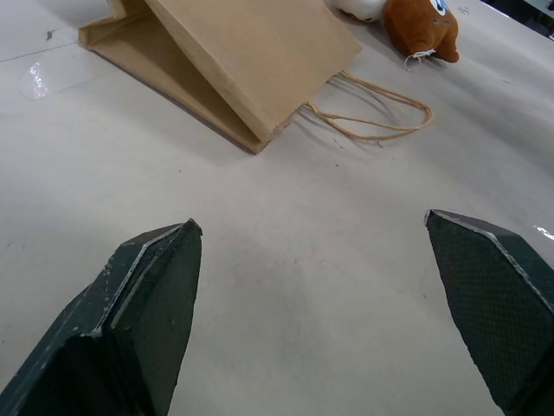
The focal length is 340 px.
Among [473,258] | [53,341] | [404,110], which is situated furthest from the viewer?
[404,110]

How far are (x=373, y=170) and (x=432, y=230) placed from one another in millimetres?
133

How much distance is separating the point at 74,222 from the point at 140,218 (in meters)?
0.026

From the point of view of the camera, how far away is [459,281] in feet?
0.274

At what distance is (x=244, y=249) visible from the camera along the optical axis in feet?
0.528

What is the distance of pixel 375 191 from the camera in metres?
0.216

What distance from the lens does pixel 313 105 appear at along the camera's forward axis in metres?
0.252

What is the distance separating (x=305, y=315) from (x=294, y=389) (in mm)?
30

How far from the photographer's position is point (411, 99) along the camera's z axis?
306 mm

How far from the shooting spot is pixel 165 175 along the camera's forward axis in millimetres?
173

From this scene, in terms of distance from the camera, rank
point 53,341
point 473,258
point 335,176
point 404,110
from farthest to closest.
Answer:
point 404,110 → point 335,176 → point 473,258 → point 53,341

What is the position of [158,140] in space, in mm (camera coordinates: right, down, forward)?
(-66, -37, 187)

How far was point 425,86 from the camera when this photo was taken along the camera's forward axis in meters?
0.338

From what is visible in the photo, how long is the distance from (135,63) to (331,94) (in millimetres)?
145

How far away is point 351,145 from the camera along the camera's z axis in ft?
0.782

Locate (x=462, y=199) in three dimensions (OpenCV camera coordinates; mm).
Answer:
(130, -6, 241)

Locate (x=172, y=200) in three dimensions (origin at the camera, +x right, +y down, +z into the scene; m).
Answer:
(-0.051, -0.004, 0.165)

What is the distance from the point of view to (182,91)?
8.33 inches

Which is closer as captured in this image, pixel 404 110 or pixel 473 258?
pixel 473 258

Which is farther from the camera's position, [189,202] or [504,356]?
[189,202]

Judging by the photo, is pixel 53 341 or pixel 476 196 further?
pixel 476 196

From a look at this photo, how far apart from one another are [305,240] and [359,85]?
0.185 meters

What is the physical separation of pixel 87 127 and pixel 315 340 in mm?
156
